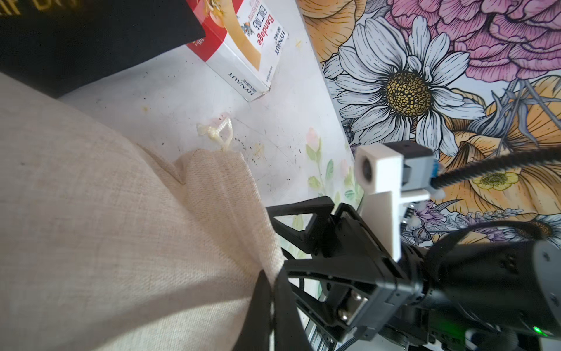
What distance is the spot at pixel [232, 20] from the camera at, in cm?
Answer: Approximately 23.6 cm.
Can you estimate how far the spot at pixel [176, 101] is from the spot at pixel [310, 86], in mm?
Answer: Approximately 276 mm.
